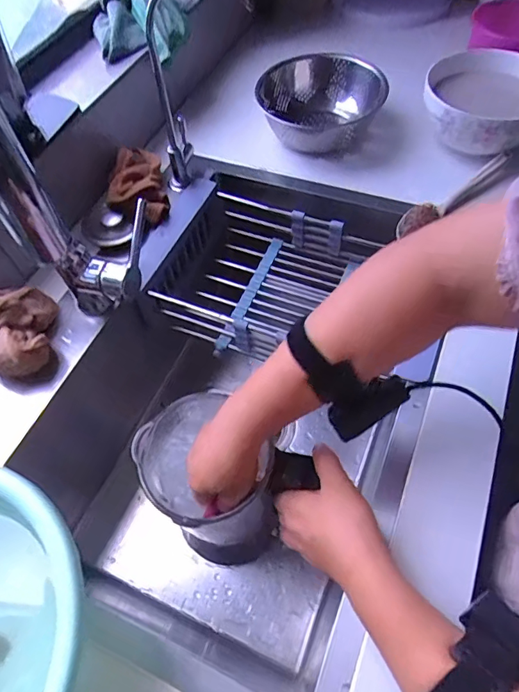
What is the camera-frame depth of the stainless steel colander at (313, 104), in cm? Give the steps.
Opposite edges: (254, 93), (389, 93)
True span across the line of sight ≈ 20.3 cm
Span in the image = 389 - 254 = 135 px
Focal length ≈ 460 px
Depth = focal length * true span / span in the image = 460 * 20.3 / 135 = 69.2 cm
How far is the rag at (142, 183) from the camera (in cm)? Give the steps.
Opposite edges: (151, 152), (151, 228)
True span across the line of sight ≈ 10.7 cm
Span in the image = 228 - 152 = 76 px
Depth = focal length * true span / span in the image = 460 * 10.7 / 76 = 64.8 cm
